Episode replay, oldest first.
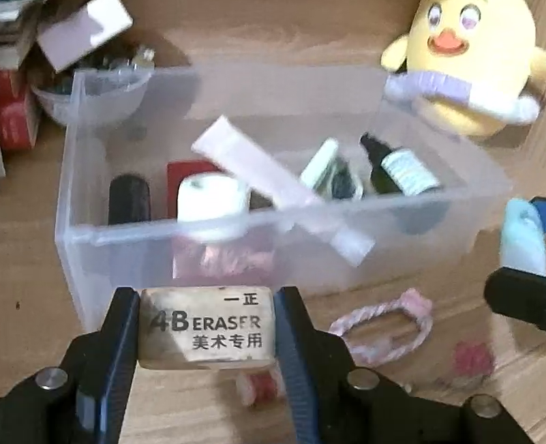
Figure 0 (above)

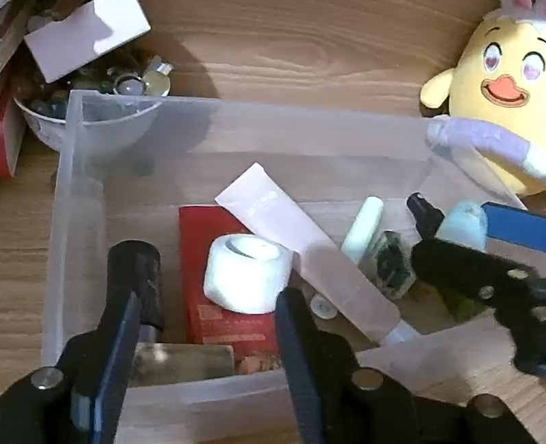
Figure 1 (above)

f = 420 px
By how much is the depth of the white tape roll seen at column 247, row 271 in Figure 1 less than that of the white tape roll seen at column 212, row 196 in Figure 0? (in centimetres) 4.1 cm.
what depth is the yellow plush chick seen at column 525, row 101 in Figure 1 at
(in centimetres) 30.8 cm.
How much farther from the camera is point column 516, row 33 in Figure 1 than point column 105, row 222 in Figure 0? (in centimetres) 6.1 cm.
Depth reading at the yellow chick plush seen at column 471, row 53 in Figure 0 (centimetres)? 35.2 cm.
